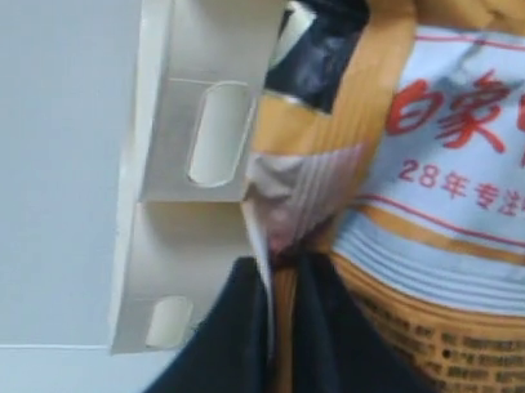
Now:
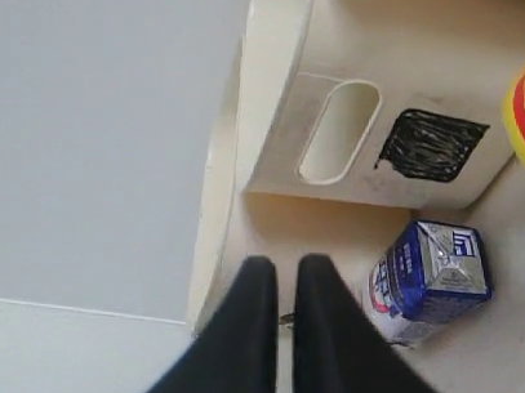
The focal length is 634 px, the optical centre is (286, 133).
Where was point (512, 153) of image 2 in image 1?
hidden
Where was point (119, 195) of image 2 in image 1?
[36, 224]
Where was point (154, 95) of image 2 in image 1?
[58, 119]
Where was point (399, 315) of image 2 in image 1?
hidden
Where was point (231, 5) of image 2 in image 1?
[124, 21]
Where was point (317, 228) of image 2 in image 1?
[222, 230]
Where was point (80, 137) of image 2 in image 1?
out of view
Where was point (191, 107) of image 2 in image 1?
[98, 127]
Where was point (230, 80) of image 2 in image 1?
[133, 96]
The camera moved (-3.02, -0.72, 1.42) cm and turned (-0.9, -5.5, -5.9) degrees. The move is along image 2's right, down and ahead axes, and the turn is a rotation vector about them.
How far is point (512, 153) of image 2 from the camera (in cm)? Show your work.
Same point in image 1: hidden, so can't triangulate
Depth by eye: about 36.2 cm
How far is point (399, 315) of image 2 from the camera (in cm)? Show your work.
Same point in image 1: hidden, so can't triangulate
Depth by eye: about 37.4 cm
